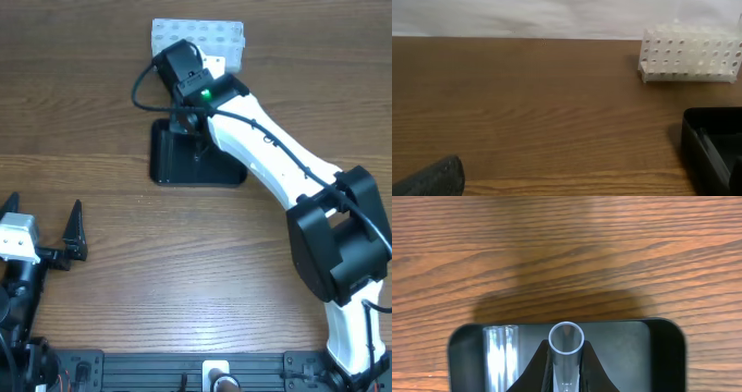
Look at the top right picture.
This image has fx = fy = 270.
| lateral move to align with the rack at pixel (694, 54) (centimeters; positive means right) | 16.1 |
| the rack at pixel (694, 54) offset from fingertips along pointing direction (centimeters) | 37.5 |
